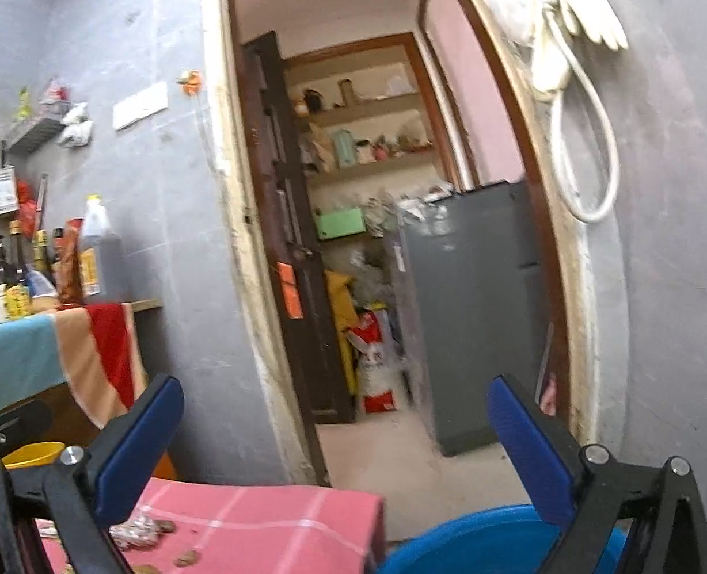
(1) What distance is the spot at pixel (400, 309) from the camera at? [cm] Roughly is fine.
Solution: It's 141 cm away.
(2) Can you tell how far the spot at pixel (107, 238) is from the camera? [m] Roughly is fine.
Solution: About 0.58 m.
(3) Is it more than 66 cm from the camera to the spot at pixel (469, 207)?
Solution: Yes
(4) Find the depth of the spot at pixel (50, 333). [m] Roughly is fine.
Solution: Roughly 0.39 m from the viewpoint.
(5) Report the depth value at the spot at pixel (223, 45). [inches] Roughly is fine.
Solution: Its depth is about 27 in.
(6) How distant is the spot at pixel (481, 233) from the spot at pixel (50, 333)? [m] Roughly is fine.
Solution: approx 1.11 m
